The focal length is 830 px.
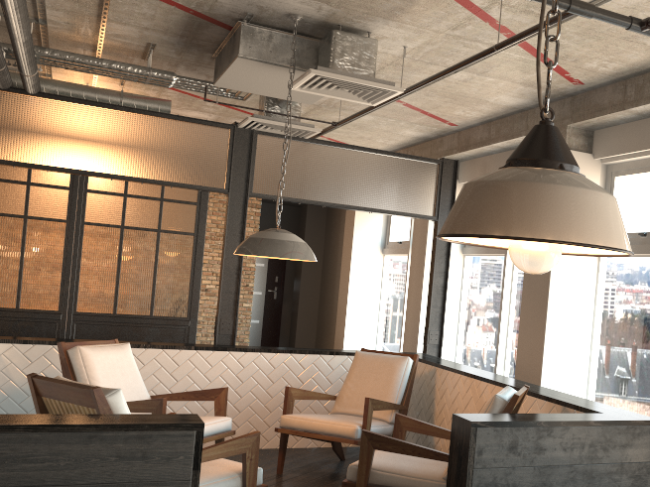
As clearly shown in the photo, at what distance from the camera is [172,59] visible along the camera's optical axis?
737 cm

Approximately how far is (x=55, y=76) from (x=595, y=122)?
5.16 meters

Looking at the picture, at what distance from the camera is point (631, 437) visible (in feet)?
13.7

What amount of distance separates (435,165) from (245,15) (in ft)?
10.2

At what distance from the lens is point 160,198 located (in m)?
8.79

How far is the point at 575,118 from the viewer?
6467 millimetres

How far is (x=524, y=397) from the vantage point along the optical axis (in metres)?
4.91

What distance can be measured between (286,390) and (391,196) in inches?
104

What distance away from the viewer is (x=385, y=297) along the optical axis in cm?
1187

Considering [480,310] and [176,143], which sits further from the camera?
[480,310]

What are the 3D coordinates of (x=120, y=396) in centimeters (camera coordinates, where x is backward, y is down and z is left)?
(-408, 69, 87)

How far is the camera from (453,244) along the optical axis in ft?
30.4

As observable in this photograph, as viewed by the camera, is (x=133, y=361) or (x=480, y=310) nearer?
(x=133, y=361)

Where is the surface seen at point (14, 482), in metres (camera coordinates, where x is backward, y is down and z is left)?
(-3.47, 0.89, 1.10)

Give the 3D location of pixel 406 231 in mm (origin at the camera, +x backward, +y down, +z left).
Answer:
(-11377, -169, -1085)

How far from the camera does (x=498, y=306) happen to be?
27.6 feet

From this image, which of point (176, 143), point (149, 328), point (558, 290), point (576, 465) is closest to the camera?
point (576, 465)

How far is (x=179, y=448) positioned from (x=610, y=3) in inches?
122

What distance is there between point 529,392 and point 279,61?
279 centimetres

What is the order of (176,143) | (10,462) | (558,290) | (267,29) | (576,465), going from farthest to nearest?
(176,143)
(558,290)
(267,29)
(576,465)
(10,462)

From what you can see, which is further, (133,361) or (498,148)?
(498,148)

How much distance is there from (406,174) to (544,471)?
469 centimetres

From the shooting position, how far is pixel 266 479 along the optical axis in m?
6.11
